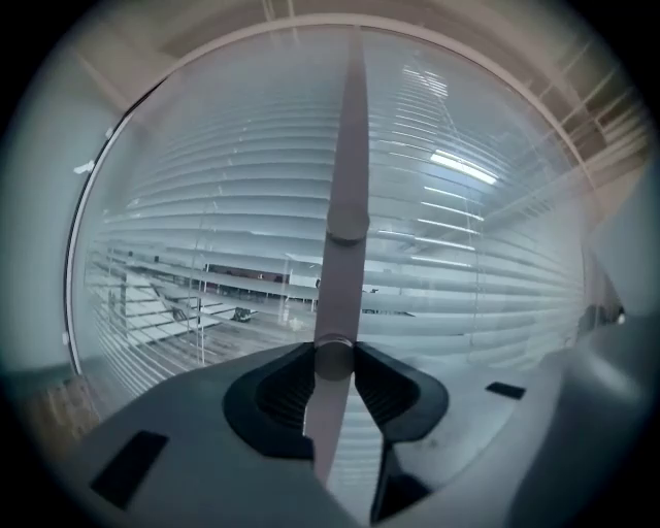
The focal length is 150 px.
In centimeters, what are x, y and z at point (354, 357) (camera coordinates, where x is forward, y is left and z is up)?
(9.7, -1.6, -6.3)

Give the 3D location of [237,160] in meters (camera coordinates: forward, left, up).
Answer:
(0.178, 0.134, 0.151)

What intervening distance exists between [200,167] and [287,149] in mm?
149

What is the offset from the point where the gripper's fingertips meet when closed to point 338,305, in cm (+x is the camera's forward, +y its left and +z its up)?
(0.6, 0.2, 2.3)

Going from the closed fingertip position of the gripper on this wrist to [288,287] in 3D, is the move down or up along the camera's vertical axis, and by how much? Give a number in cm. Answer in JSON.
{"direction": "up", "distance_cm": 3.1}

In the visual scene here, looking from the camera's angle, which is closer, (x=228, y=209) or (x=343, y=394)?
(x=343, y=394)

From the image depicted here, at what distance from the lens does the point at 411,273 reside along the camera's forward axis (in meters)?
0.157

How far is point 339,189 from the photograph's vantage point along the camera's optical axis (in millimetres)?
124

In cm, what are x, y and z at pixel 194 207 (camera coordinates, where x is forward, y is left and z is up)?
(17.0, 19.4, 8.1)

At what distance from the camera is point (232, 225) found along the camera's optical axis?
0.165 metres

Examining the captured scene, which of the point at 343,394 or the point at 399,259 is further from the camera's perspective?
the point at 399,259

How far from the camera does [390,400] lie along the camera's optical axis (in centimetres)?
6.0

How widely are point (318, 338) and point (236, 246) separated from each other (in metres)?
0.134

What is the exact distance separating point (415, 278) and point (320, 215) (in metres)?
0.124

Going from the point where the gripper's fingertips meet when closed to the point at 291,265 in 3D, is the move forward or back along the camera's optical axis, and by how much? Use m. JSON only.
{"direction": "forward", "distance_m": 0.048}

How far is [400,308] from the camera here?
0.152 m

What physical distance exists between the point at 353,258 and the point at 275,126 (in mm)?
239

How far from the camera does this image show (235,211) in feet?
0.550

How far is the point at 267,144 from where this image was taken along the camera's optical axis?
7.06 inches

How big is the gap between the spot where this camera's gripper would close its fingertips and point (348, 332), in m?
0.010

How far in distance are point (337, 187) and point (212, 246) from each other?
161 millimetres

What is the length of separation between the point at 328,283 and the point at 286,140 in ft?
0.682

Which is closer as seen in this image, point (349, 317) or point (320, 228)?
point (349, 317)

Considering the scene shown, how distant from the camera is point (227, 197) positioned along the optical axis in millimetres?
171

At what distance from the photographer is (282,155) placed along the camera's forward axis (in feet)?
0.579
